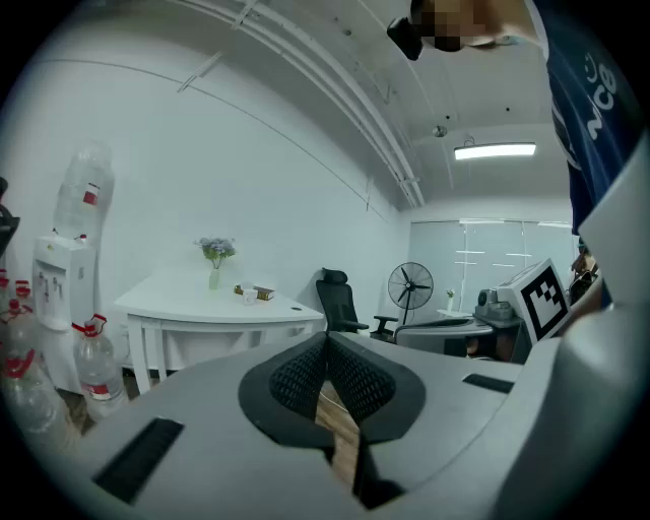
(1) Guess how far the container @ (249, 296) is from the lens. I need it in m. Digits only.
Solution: 0.721
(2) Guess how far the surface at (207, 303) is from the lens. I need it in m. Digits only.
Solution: 0.578
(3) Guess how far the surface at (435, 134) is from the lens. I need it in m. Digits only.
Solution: 1.424
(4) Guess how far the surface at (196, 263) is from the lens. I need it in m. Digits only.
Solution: 0.868
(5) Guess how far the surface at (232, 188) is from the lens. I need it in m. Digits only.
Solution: 1.002
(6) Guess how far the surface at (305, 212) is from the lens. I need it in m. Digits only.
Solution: 1.520
